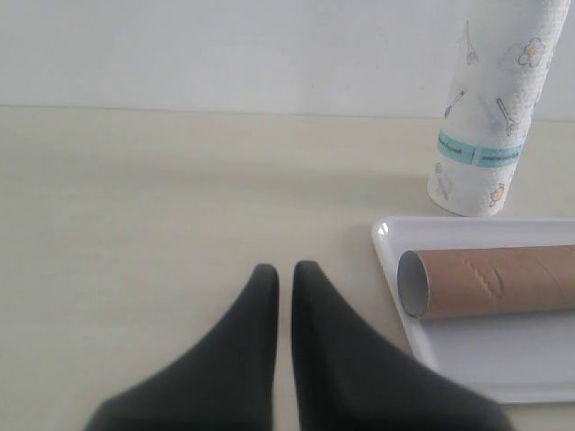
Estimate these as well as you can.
deeper of pixel 209,260 and the tube located at 497,282: pixel 209,260
nearer to lens (the tray located at 507,363 / the roll located at 491,107): the tray
straight-line distance the tray located at 507,363 to pixel 402,294: 84 millimeters
distance from camera to pixel 101,395: 294 millimeters
camera-to-pixel 187,202 distance: 476 millimeters
pixel 340,67–pixel 101,395 distance: 517 millimeters
pixel 61,189 observed depth: 487 millimeters
